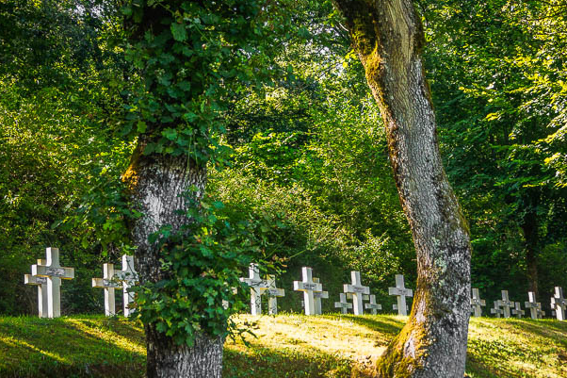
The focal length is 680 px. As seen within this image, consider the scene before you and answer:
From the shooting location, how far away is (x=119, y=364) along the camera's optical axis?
796 centimetres

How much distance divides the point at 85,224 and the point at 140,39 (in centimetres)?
181

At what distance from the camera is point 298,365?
944 cm

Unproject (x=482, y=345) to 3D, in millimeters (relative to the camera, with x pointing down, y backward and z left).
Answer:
(2929, -12458, -3725)

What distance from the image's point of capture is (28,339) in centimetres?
820

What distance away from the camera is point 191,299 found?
18.6ft

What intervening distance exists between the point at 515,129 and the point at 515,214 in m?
3.59

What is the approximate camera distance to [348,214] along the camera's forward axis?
68.7 feet

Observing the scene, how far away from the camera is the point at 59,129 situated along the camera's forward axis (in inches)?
637

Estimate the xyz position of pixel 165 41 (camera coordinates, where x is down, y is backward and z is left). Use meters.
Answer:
(-1.27, -6.07, 1.01)

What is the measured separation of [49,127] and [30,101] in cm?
78

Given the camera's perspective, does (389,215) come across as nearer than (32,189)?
No

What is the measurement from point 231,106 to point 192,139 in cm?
77

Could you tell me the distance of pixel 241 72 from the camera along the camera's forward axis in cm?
622

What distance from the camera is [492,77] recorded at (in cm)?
2034

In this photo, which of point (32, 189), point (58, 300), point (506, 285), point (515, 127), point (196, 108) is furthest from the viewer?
point (506, 285)

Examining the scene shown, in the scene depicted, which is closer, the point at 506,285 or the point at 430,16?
the point at 430,16

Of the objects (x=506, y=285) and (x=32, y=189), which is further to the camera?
(x=506, y=285)

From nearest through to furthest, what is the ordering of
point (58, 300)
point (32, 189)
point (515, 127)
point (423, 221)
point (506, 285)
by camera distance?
point (423, 221)
point (58, 300)
point (32, 189)
point (515, 127)
point (506, 285)

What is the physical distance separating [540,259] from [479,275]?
493 cm

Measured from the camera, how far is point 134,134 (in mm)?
6101

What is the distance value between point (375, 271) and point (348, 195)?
102 inches

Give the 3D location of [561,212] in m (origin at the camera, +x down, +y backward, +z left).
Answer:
(0.77, -21.70, -9.13)
